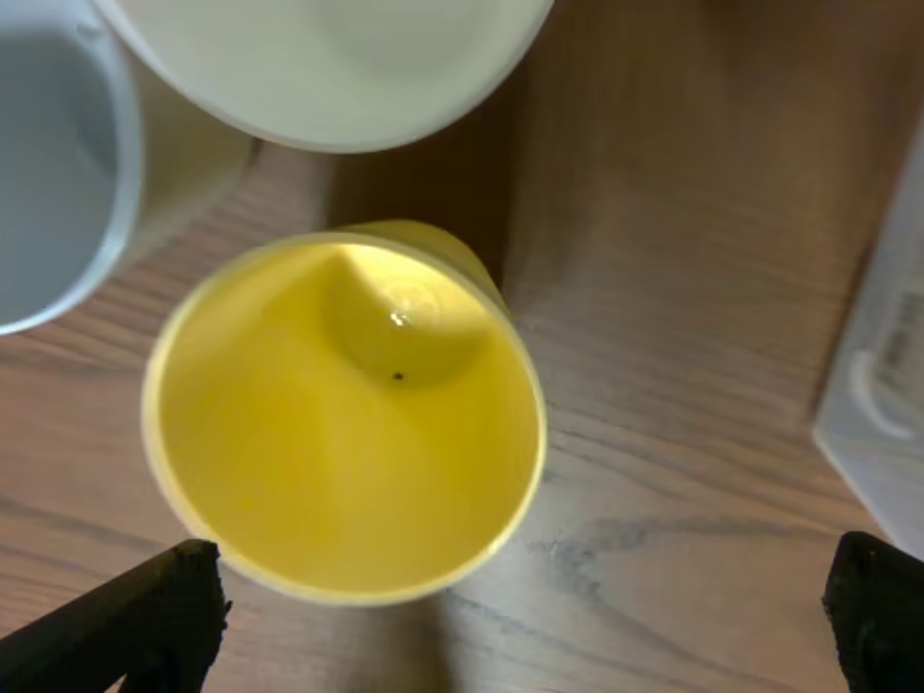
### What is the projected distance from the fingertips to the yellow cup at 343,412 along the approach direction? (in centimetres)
7.8

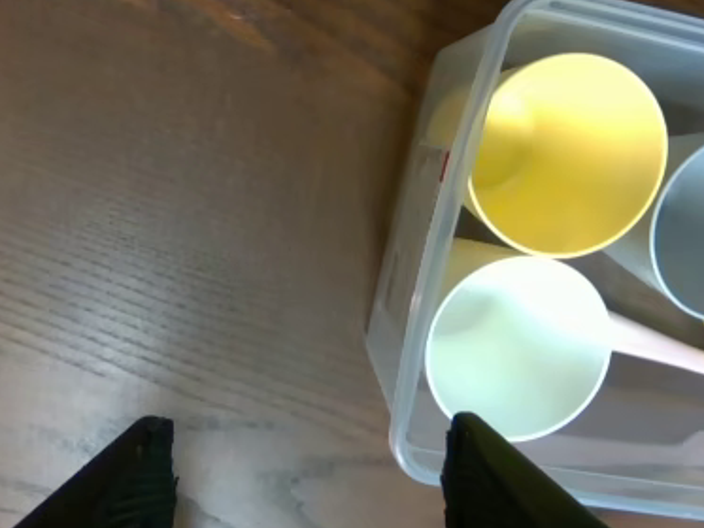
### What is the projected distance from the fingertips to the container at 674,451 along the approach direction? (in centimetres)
19.5

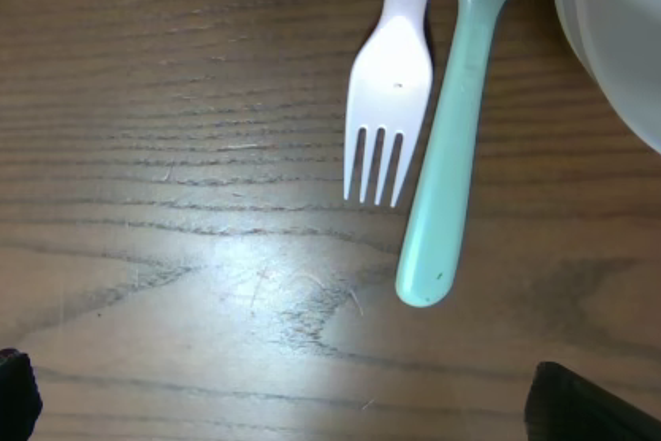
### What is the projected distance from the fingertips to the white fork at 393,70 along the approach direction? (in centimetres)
9.1

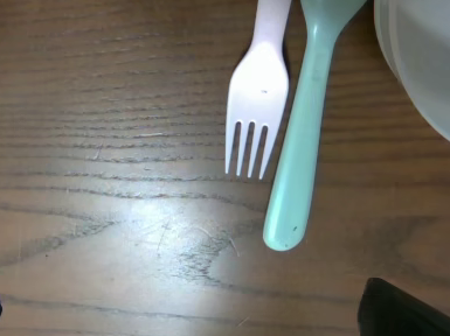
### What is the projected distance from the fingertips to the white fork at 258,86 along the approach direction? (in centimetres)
9.2

